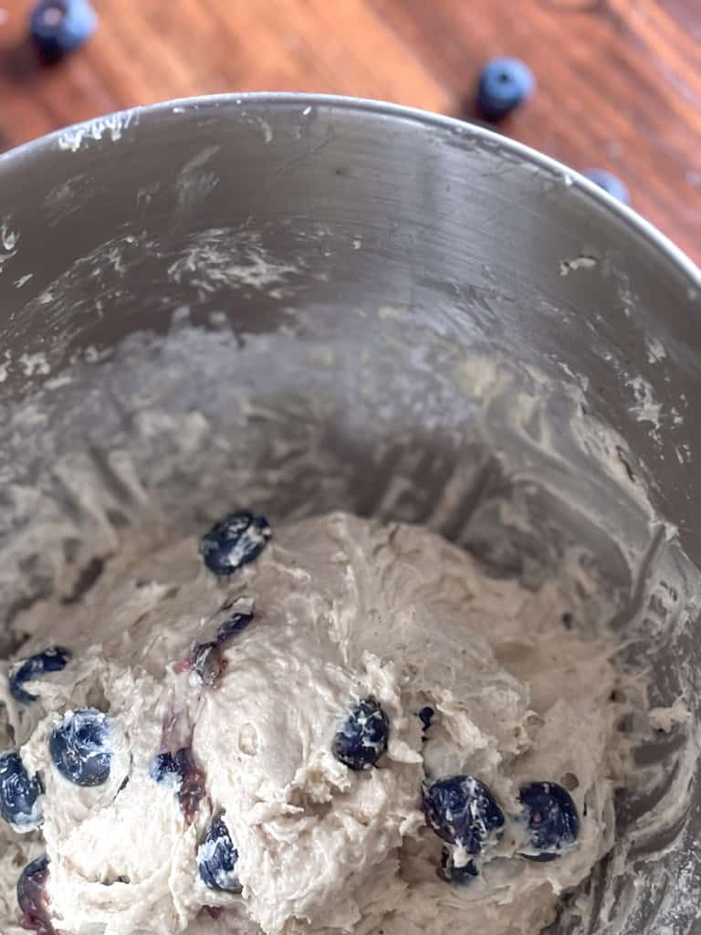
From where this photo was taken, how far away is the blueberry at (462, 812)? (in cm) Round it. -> Approximately 28cm.
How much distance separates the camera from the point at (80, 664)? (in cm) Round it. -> Looks like 32cm.
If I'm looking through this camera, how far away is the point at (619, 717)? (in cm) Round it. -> It's roughly 32cm from the lens.
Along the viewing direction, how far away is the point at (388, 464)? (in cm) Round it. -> Looks like 35cm.
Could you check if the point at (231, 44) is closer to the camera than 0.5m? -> yep
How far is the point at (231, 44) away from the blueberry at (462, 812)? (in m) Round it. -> That's roughly 0.20m.
